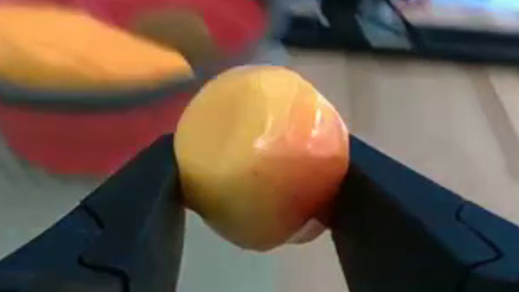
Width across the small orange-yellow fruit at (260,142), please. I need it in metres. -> 0.030 metres, roughly.
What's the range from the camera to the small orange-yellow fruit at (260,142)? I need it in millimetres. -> I'd estimate 89 millimetres.
